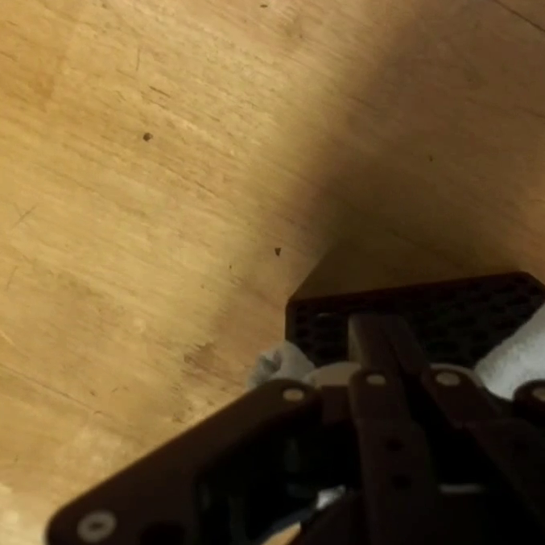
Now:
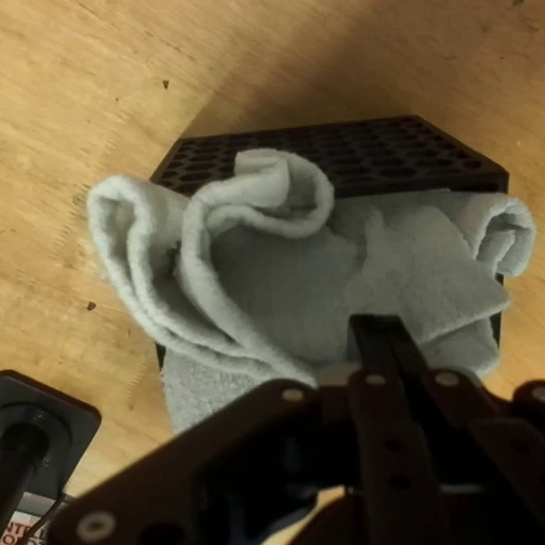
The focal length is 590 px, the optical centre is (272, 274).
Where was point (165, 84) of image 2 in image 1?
[277, 251]
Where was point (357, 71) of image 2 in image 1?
[464, 233]
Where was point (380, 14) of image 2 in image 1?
[487, 181]
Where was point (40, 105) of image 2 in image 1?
[157, 274]
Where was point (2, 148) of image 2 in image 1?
[119, 313]
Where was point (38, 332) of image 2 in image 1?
hidden
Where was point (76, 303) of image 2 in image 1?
hidden
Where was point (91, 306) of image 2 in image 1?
hidden
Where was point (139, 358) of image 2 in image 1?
hidden
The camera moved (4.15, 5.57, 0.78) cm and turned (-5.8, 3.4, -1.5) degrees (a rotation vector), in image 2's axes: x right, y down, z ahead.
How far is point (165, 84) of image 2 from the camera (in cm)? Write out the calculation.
Match in image 1: (277, 251)
Lens distortion: small
Corrected for the turn = (277, 251) rotated by (5.8, -3.4, 1.5) degrees = (243, 190)
Disparity in y = 190 - 84 = 106 px
Pixels from centre = 190 - 274 = -84 px
Depth = (focal length * move down - pixels from centre * move ahead) / disparity = (590 * 5.57 - (-84) * 0.78) / 106 = (3286.3 - (-65.52)) / 106 = 3351.82 / 106 = 31.6 cm
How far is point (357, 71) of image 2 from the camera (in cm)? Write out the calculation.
Match in image 1: (464, 233)
Lens distortion: small
Corrected for the turn = (464, 233) rotated by (5.8, -3.4, 1.5) degrees = (430, 178)
Disparity in y = 178 - 71 = 107 px
Pixels from centre = 178 - 274 = -96 px
Depth = (focal length * move down - pixels from centre * move ahead) / disparity = (590 * 5.57 - (-96) * 0.78) / 107 = (3286.3 - (-74.88)) / 107 = 3361.18 / 107 = 31.4 cm
